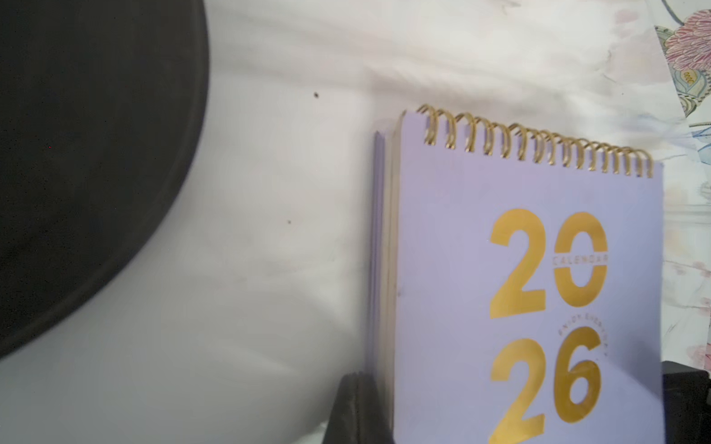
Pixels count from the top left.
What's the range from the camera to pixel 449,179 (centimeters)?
9.3 centimeters

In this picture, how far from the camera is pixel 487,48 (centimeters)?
12.6 centimeters

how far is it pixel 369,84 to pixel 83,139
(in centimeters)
7.1 centimeters

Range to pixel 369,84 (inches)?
3.7 inches

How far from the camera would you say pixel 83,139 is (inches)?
1.9 inches

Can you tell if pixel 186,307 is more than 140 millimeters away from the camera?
no

